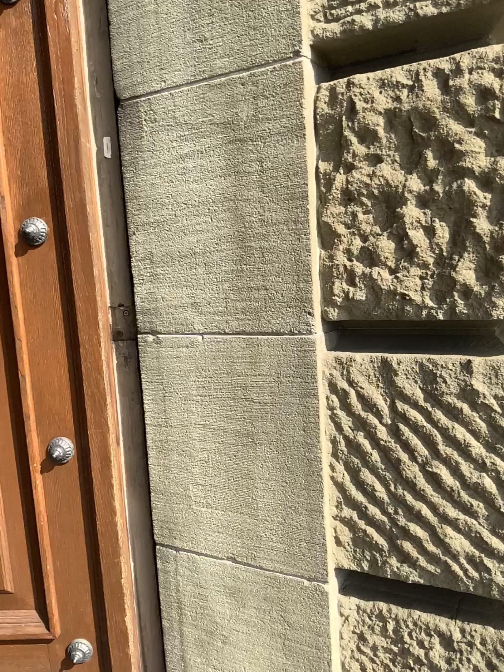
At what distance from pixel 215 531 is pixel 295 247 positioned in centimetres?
65

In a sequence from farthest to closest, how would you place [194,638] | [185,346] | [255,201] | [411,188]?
[194,638]
[185,346]
[255,201]
[411,188]

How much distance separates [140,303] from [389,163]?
0.62 metres

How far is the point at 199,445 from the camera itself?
4.17 ft

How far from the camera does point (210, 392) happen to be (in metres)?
1.23

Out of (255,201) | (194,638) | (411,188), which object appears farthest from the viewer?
(194,638)

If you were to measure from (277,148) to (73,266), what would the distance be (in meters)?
0.53

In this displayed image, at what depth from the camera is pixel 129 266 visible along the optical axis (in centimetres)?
132

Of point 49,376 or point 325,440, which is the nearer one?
point 325,440

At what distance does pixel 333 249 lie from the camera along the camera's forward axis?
1083 millimetres

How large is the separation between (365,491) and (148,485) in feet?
1.73

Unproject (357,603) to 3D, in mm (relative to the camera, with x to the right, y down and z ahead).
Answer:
(217, 550, 1181)

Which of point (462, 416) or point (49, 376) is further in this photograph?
point (49, 376)

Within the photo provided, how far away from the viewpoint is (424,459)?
106 centimetres

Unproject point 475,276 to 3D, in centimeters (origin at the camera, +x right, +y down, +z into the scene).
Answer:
(38, -10, 97)

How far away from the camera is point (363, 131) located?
1.03 m

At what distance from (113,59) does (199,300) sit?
0.56m

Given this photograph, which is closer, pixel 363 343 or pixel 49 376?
pixel 363 343

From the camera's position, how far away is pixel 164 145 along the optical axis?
121cm

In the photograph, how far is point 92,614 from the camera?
4.65 ft

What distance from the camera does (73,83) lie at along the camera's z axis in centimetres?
126

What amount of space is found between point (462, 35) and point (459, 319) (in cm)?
50

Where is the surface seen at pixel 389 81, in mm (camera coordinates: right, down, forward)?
(239, -441, 988)
